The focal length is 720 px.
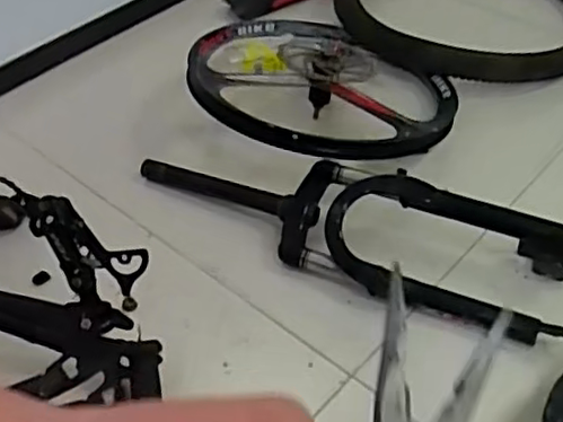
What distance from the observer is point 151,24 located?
1.248m

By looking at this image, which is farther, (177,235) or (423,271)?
(177,235)

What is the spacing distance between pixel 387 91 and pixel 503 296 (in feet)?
1.286

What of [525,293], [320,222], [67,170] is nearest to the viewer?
[525,293]

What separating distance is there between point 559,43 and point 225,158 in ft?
2.354

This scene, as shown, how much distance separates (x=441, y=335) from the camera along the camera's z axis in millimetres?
854

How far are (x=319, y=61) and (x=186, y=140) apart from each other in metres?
0.236

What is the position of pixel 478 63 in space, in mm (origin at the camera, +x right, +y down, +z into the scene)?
(320, -239, 1155)

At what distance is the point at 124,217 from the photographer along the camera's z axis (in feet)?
3.293

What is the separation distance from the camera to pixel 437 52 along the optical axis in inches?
45.75

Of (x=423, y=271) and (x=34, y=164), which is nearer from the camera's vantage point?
(x=423, y=271)

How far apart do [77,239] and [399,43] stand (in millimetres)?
724

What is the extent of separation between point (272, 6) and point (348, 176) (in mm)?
549

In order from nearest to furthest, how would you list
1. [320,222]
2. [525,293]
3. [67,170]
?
1. [525,293]
2. [320,222]
3. [67,170]

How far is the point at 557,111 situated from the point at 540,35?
0.929ft

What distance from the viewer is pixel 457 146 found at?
3.673 feet

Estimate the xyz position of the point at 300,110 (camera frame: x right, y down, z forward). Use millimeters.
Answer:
(30, -158, 1120)

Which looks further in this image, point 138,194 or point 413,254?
point 138,194

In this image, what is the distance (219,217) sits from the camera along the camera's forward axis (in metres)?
0.981

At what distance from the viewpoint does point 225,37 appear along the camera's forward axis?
44.13 inches

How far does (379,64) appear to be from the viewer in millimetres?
1177

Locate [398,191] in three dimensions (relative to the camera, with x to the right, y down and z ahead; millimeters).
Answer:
(146, -25, 895)

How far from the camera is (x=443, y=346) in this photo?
2.824ft
